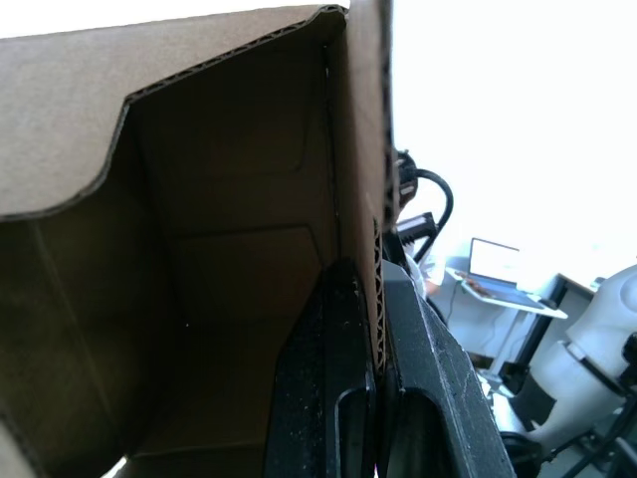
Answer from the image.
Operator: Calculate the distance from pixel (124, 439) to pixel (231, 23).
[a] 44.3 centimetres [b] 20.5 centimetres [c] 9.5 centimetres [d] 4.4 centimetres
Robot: [c]
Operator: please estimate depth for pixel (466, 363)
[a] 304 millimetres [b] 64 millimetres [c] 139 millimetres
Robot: [b]
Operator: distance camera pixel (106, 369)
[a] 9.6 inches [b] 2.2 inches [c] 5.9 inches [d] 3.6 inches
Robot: [d]
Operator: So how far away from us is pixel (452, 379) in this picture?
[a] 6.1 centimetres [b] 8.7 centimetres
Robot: [a]
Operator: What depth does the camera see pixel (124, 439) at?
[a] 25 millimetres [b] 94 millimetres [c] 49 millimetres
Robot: [b]
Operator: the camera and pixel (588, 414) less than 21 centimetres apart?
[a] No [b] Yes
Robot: [a]
